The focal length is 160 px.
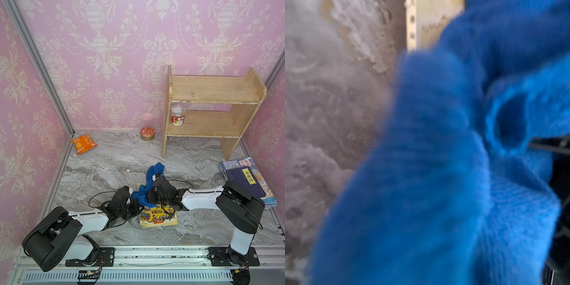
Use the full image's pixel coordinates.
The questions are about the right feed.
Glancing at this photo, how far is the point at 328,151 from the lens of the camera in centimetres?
5.8

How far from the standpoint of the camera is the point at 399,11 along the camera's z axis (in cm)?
7.2

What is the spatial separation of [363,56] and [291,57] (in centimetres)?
2.4

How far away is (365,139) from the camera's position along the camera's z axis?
0.225 feet

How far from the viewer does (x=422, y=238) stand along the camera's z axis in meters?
0.052

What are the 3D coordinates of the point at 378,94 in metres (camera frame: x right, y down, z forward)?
(-0.022, -0.020, 0.070)

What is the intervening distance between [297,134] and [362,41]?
4.1 cm

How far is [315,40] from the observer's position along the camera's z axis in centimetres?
5.1

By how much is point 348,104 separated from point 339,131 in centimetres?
1.1

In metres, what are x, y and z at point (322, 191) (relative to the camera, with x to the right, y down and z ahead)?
(-0.040, 0.017, 0.059)

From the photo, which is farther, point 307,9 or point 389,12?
point 389,12

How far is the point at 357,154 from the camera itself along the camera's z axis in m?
0.067

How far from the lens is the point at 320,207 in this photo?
0.194 ft

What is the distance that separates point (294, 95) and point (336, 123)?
1.5 cm

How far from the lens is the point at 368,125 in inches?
2.71

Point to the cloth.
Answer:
(415, 185)
